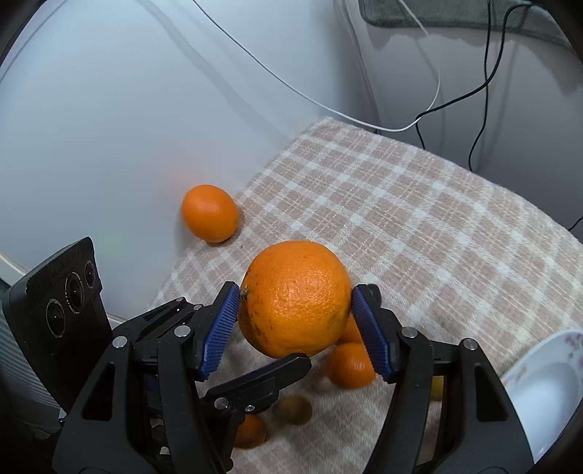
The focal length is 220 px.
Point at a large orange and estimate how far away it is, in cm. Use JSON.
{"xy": [294, 306], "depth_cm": 10.1}
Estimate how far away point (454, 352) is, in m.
0.061
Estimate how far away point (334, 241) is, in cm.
21.2
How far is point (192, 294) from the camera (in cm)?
25.2
